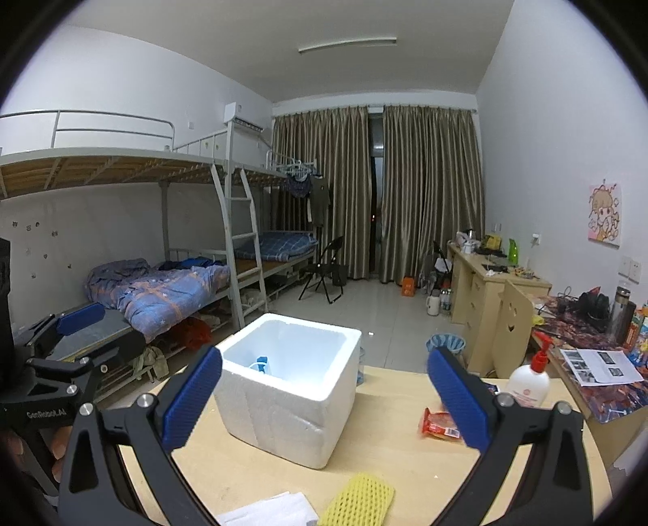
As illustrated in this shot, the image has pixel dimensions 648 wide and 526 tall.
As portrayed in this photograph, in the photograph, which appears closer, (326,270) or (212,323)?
(212,323)

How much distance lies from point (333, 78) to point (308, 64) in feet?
1.694

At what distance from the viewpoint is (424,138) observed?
2.985 meters

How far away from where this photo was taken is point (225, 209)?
1686mm

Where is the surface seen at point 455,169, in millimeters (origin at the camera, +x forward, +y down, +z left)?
(2943, -1508, -1855)

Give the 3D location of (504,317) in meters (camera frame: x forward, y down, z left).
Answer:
(0.903, 0.187, -0.817)

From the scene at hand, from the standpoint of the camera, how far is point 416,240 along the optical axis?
339.2 centimetres

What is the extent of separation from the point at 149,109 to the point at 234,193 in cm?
174.6

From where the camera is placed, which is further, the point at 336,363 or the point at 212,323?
the point at 212,323

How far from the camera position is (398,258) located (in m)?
3.514

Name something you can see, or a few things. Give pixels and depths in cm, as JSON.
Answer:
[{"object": "red snack packet", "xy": [440, 425], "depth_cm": 32.5}]

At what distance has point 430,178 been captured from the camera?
10.163ft

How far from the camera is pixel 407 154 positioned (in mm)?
3103

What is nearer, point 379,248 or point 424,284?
point 424,284

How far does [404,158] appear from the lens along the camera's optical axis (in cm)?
313.1

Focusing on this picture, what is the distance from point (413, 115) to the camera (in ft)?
9.617

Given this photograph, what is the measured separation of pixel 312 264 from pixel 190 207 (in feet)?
6.469

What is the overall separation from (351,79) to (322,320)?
3386 millimetres
